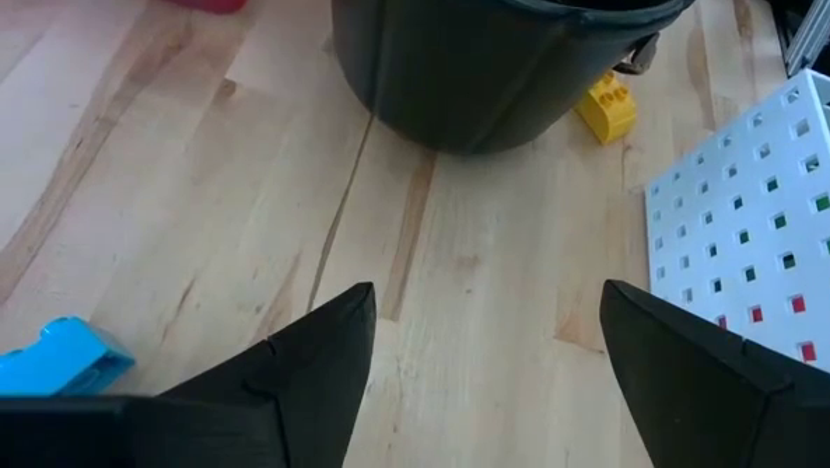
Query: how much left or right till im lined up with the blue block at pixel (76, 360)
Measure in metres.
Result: 0.144 metres left.
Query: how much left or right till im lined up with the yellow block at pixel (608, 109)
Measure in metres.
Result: 0.098 metres right.
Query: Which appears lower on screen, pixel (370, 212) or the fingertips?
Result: The fingertips.
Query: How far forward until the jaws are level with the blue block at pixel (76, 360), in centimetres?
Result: Around 3.6 centimetres.
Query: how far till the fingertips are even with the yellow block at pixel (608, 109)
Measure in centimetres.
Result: Around 22.7 centimetres.
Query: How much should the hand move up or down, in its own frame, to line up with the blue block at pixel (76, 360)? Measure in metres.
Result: 0.046 metres down.
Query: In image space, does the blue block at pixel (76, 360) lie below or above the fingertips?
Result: Below.
